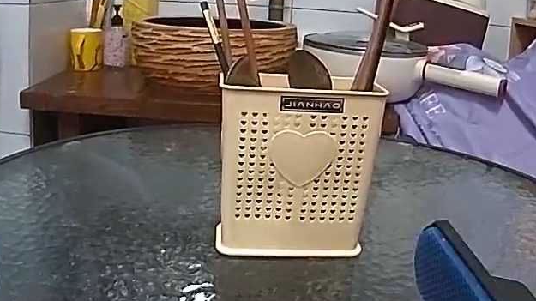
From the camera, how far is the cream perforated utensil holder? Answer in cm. 43.6 cm
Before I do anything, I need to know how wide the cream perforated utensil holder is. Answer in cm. 13.0 cm
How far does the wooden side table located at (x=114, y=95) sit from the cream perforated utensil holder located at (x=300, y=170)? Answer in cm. 70.6 cm
